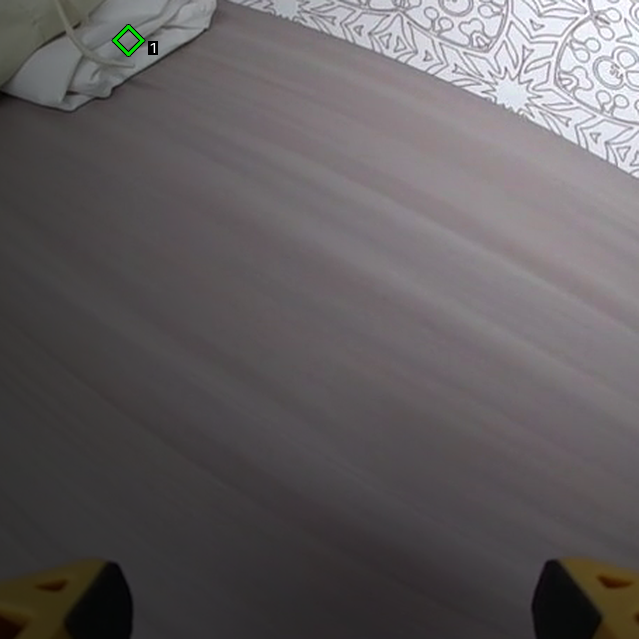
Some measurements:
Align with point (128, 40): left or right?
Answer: Left
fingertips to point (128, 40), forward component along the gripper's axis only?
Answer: 40.5 cm
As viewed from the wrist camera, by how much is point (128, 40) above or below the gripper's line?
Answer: 8.2 cm up
